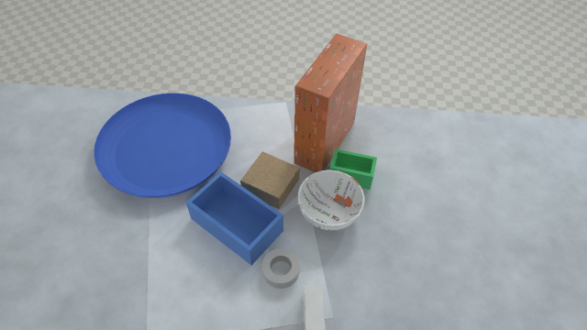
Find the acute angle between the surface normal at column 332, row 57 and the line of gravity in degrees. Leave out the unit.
0
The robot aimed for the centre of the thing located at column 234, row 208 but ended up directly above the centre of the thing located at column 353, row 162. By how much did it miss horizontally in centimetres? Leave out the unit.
21.6
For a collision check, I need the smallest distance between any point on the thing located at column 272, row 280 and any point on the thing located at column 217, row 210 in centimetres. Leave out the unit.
1.2
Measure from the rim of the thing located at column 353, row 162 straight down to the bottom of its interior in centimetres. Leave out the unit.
3.1
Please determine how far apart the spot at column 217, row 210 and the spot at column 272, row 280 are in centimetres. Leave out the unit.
15.8
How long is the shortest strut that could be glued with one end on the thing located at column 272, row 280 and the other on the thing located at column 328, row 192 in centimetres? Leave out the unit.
5.2
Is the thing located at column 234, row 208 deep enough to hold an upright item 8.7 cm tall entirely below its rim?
no
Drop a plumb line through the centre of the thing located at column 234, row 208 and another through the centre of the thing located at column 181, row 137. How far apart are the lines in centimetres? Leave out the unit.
20.7
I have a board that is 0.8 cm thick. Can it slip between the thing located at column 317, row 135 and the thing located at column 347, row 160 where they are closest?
no
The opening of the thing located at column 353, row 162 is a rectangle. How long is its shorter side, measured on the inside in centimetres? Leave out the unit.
3.1
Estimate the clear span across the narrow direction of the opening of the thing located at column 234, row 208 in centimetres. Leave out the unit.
6.5
